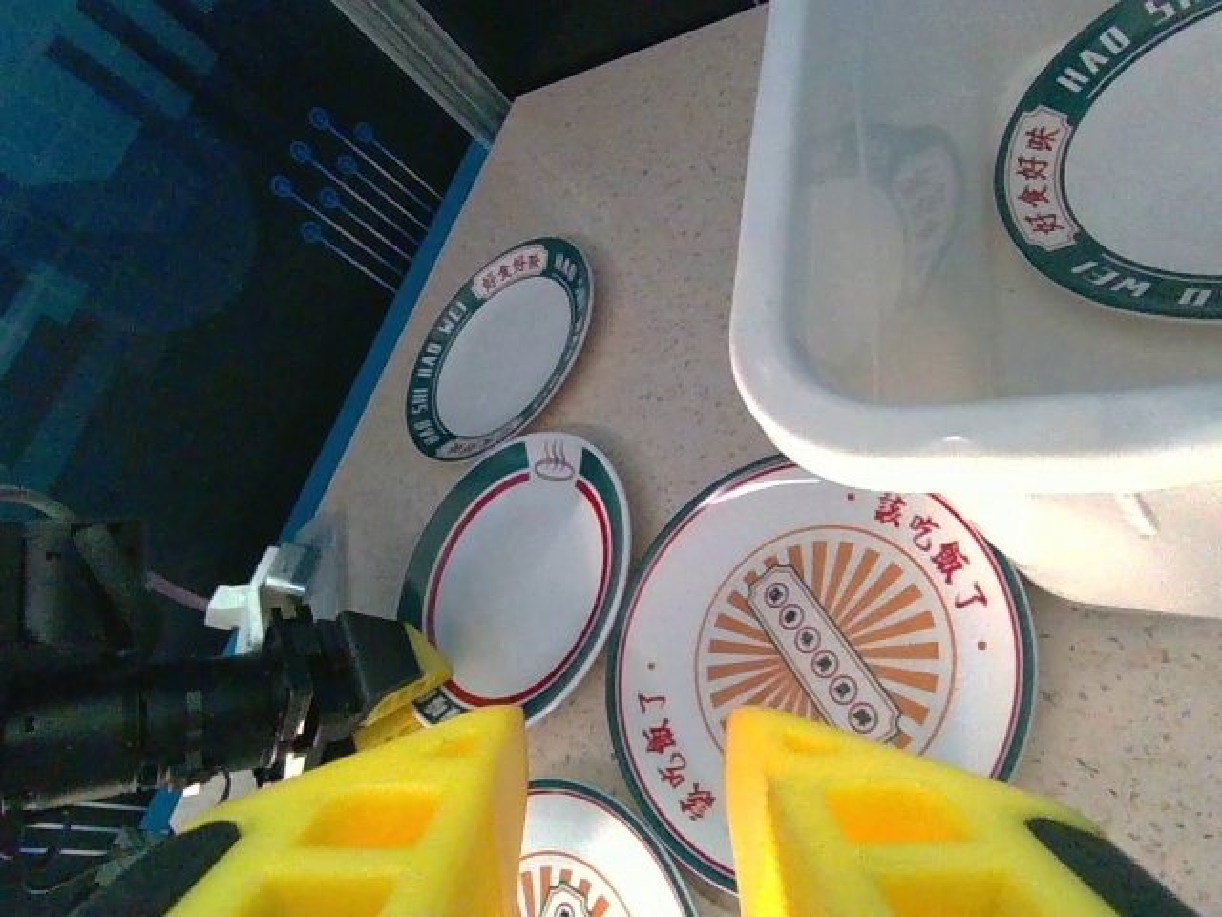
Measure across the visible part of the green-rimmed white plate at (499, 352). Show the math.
Real span ≈ 18.0 cm
Opposite edges: (425, 454), (574, 246)
Apparent span = sqrt((574 - 425)^2 + (454 - 246)^2) = 256 px
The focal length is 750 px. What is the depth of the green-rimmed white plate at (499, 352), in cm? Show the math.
Depth = focal length * real span / apparent span = 750 * 18.0 / 256 = 52.7 cm
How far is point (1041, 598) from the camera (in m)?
0.27
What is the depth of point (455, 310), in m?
0.59
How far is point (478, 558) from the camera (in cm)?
47.0
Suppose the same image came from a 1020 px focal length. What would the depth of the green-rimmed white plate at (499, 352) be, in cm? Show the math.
Depth = focal length * real span / apparent span = 1020 * 18.0 / 256 = 71.7 cm
